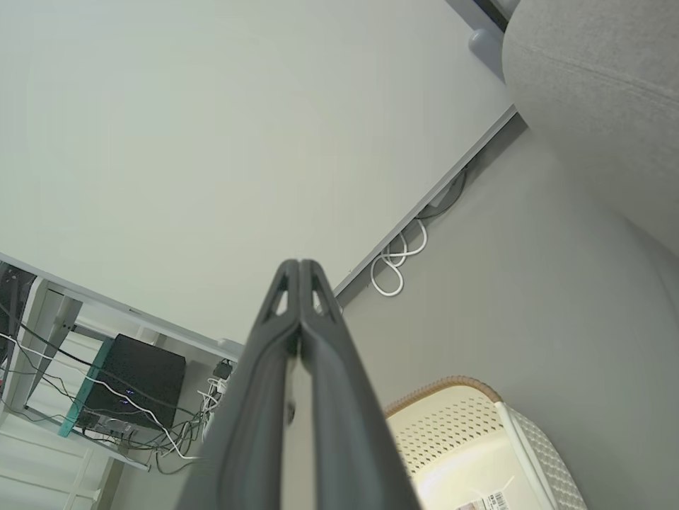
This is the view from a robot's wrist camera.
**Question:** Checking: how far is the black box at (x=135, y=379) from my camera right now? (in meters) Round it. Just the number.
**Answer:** 1.89

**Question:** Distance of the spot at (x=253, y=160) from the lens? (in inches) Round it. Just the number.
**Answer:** 28

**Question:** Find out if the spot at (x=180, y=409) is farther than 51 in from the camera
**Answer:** Yes

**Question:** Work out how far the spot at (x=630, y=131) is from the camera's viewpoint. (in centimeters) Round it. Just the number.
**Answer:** 24

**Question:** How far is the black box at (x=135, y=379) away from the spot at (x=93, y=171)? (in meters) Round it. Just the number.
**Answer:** 1.67

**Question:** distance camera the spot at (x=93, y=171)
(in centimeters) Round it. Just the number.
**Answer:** 66

